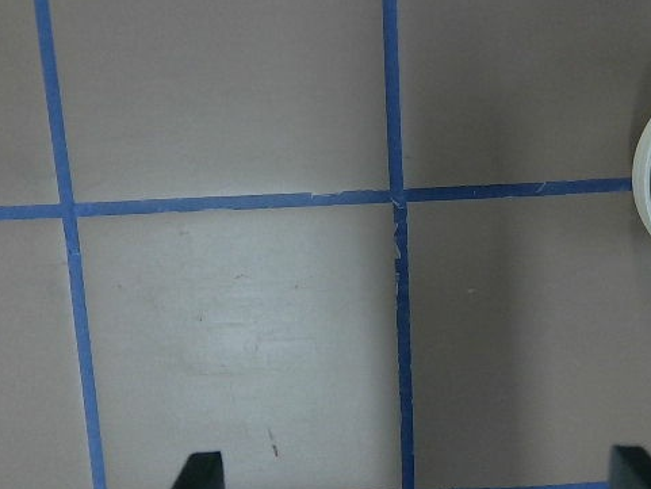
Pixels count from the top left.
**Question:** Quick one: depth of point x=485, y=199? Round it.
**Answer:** I'd estimate 45 cm.

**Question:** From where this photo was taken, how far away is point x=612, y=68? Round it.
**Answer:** Somewhere near 43 cm.

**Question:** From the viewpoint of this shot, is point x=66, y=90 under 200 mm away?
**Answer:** no

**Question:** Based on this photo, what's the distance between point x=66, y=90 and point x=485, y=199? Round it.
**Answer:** That's roughly 31 cm.

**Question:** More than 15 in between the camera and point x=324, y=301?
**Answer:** yes

